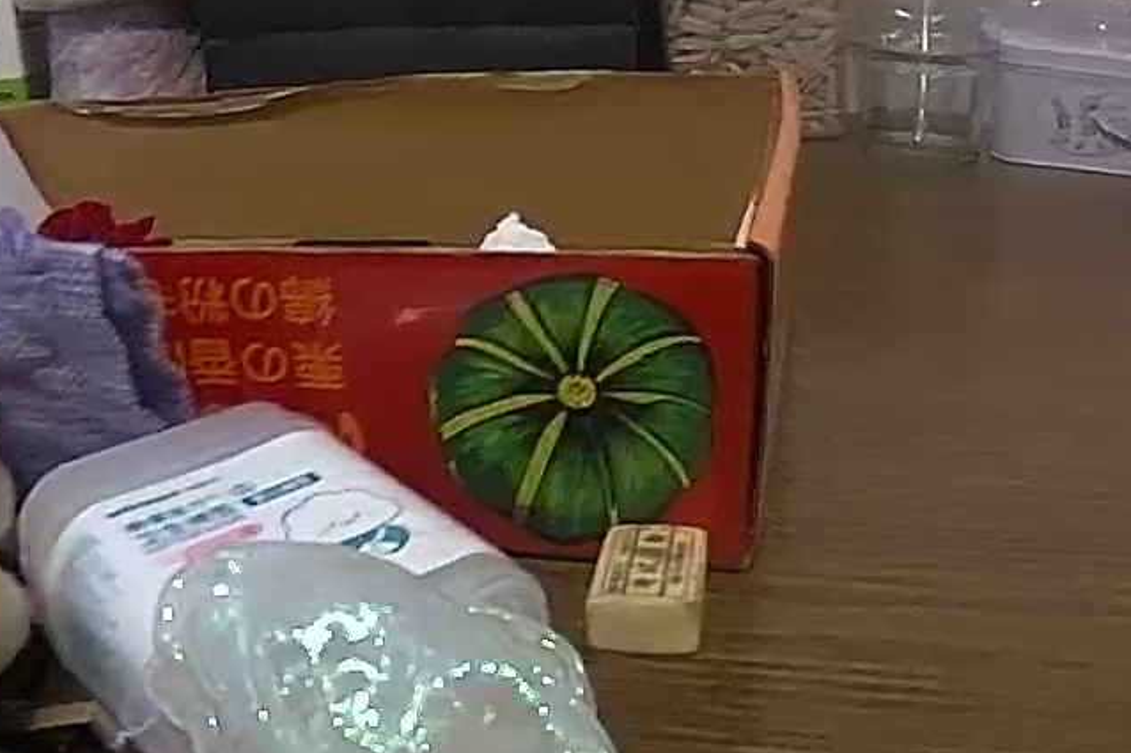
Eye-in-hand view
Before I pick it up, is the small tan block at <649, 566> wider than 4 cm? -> no
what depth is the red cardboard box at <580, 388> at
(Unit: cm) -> approximately 26.7 cm
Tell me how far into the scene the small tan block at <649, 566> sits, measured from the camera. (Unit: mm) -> approximately 262 mm
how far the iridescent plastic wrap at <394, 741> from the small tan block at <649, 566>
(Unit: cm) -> approximately 14.2 cm
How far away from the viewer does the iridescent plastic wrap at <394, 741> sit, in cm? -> approximately 13.0 cm
